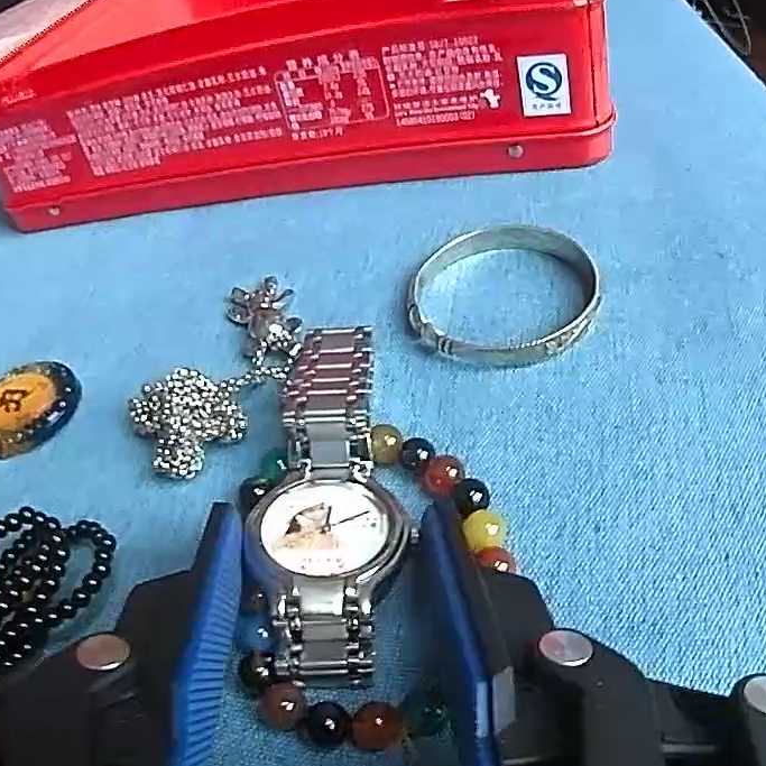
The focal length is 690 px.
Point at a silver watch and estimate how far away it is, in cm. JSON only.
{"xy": [328, 534], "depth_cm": 11.4}
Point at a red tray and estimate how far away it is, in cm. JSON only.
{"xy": [415, 38], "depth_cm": 18.6}
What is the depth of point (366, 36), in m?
0.188
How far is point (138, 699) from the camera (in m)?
0.068
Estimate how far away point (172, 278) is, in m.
0.212
